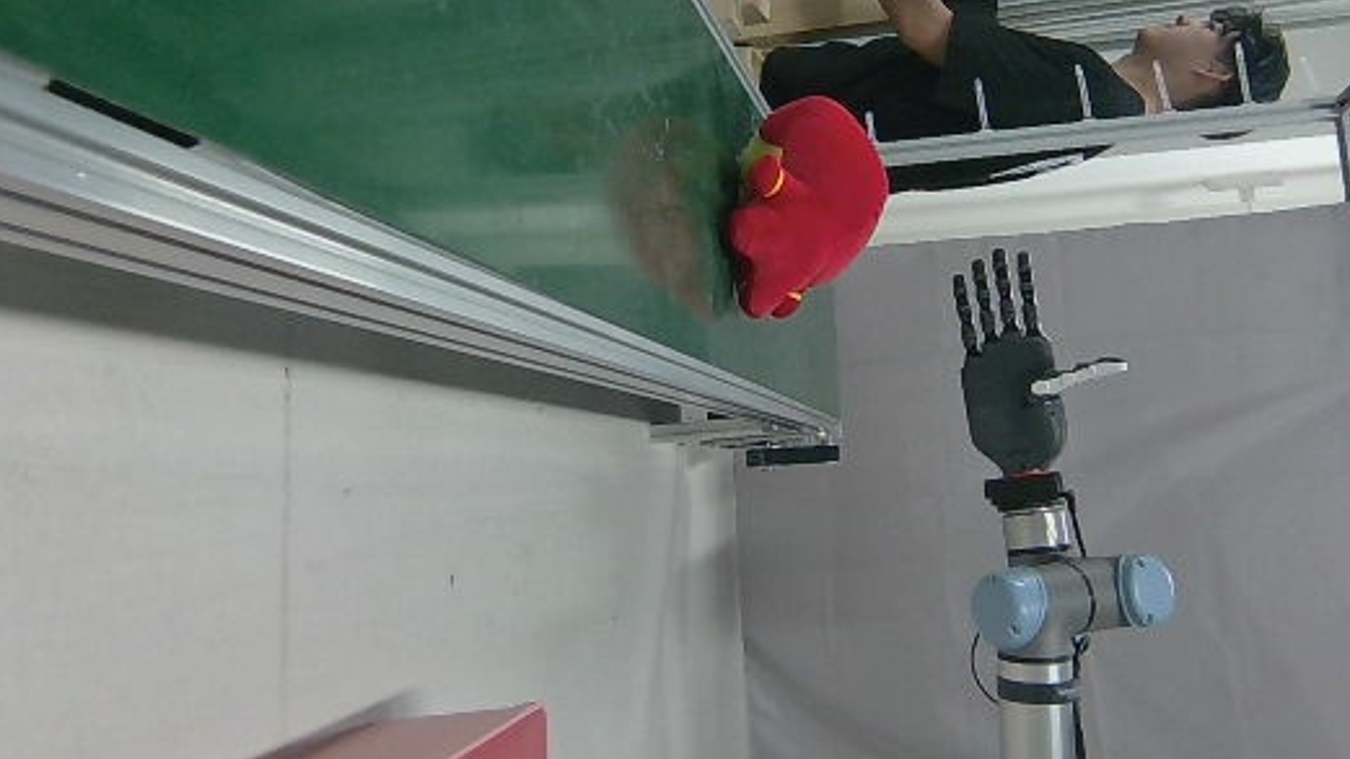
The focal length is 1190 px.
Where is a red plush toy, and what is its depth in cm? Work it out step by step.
Position in the image: (817, 185)
Opposite edges: (783, 317), (832, 102)
Apparent size = √((832 - 783)² + (317 - 102)²) = 221 px
True size ≈ 17.8 cm
Depth = focal length × true size / apparent size = 1190 × 17.8 / 221 = 95.8 cm
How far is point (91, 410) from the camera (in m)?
0.510
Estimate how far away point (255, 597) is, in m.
0.612
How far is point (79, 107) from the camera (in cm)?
23.8
